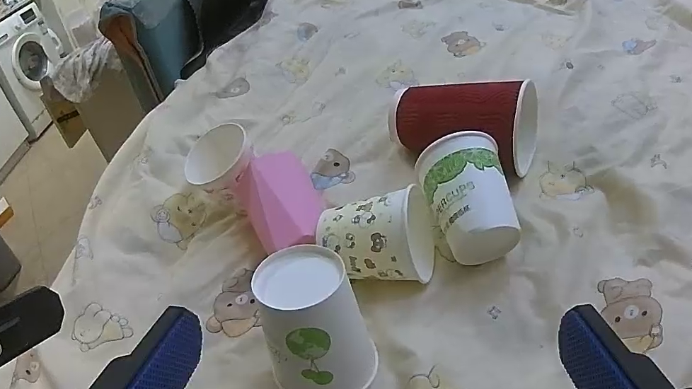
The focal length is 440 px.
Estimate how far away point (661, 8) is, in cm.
57.0
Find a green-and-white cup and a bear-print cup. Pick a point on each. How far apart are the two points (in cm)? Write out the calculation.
Green-and-white cup: pixel (471, 197), depth ≈ 29.9 cm
Bear-print cup: pixel (379, 231), depth ≈ 28.3 cm
Gap across the image ≈ 6.8 cm
Depth gap = 29.9 - 28.3 = 1.6 cm
Straight-line distance = √(gap across the image² + depth gap²) = √(6.8² + 1.6²) = 7.0 cm
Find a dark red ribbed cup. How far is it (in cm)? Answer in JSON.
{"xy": [463, 122], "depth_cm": 36.0}
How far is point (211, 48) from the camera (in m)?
0.75
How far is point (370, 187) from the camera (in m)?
0.41
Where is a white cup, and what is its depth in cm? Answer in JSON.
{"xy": [216, 157], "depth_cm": 38.1}
